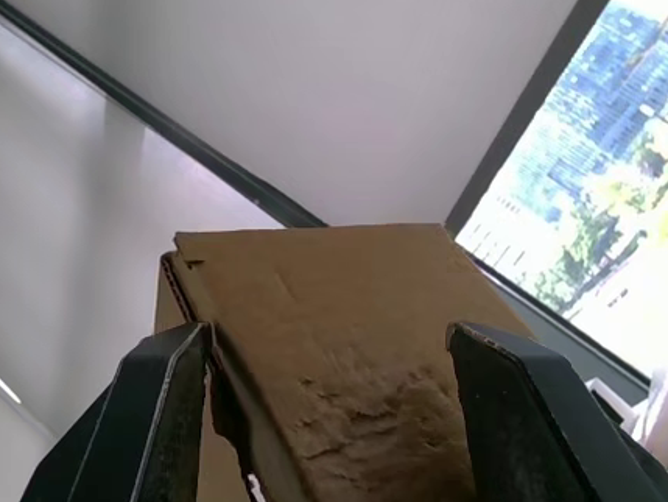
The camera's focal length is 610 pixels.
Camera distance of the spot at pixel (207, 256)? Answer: approx. 5.0 inches
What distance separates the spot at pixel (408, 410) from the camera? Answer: approx. 3.9 inches
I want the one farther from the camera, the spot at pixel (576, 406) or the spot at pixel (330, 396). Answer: the spot at pixel (330, 396)
